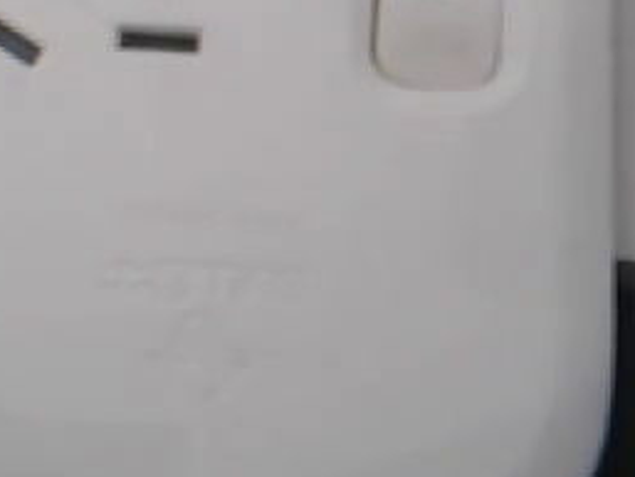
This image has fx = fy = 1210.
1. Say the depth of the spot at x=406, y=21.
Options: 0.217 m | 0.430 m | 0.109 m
0.109 m
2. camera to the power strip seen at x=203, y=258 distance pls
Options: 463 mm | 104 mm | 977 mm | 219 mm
104 mm
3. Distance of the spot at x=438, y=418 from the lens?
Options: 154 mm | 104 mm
104 mm
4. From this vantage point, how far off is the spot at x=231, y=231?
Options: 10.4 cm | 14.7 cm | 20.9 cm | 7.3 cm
10.4 cm
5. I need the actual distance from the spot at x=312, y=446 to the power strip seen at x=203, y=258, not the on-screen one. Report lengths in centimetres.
1.8 cm
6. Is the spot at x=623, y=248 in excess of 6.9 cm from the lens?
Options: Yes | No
Yes
